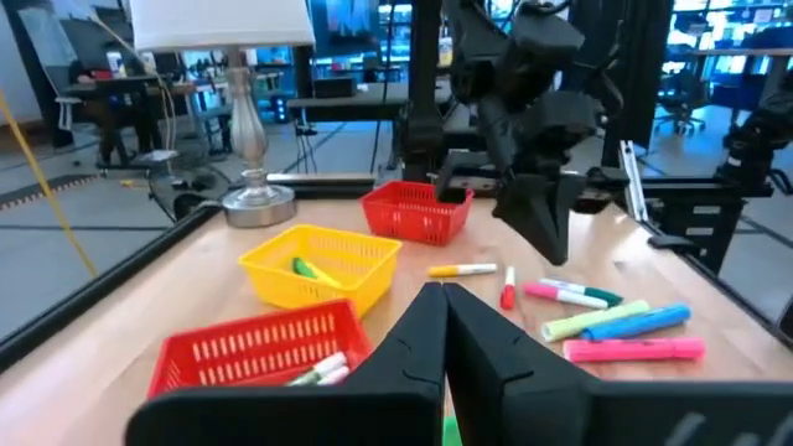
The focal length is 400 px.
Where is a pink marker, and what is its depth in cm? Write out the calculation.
Position in the image: (673, 347)
Opposite edges: (563, 351), (704, 349)
Size in pixels = sqrt((704 - 563)**2 + (351 - 349)**2) = 141 px
True size ~ 12.1 cm
Distance from the camera = focal length * true size / size in pixels = 400 * 12.1 / 141 = 34.3 cm
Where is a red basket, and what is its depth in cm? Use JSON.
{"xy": [257, 351], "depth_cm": 34.6}
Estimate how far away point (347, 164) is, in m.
2.99
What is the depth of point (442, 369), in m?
0.07
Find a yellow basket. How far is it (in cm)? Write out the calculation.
Position in the image: (353, 255)
Opposite edges: (241, 256), (391, 283)
Size in pixels = sqrt((391 - 241)**2 + (283 - 256)**2) = 152 px
True size ~ 17.1 cm
Distance from the camera = focal length * true size / size in pixels = 400 * 17.1 / 152 = 45.0 cm
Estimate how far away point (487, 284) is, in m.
0.49
